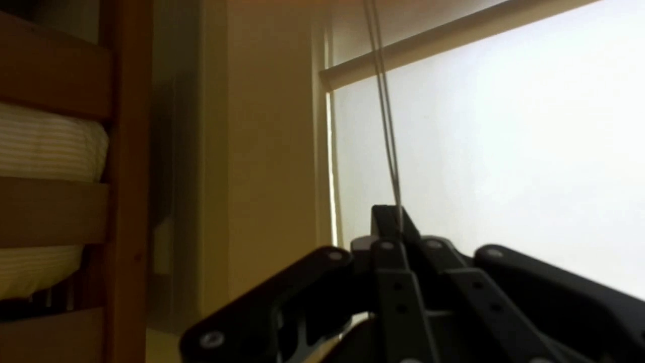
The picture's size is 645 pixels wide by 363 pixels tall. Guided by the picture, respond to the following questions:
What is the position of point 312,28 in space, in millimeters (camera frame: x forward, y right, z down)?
(416, -13, -174)

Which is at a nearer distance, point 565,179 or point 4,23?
point 565,179

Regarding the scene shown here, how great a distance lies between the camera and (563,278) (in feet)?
0.351

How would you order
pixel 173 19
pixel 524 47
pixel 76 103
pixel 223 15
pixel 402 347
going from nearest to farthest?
1. pixel 402 347
2. pixel 524 47
3. pixel 76 103
4. pixel 223 15
5. pixel 173 19

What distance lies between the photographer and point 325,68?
1.319 ft

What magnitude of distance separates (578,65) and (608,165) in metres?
0.082

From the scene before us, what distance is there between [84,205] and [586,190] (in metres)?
0.517

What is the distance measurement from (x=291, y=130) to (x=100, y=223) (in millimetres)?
260

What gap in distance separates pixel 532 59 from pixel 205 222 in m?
0.453

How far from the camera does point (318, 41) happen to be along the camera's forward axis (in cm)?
41.1

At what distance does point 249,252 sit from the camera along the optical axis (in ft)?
1.498

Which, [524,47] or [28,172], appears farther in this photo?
[28,172]

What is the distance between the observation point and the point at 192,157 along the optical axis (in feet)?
1.909

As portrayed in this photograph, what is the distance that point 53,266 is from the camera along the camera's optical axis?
449 millimetres

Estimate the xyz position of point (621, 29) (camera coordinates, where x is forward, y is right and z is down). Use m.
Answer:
(0.260, 0.208, -0.108)

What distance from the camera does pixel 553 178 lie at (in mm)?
311

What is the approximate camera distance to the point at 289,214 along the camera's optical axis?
0.425 meters

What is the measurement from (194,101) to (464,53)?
0.421 meters

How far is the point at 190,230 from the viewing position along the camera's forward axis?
571 mm

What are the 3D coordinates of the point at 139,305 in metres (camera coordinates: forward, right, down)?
(0.468, -0.234, 0.155)

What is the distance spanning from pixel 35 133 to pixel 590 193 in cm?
54.7

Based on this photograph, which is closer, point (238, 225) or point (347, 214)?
point (347, 214)

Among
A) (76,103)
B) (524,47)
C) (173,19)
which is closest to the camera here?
(524,47)
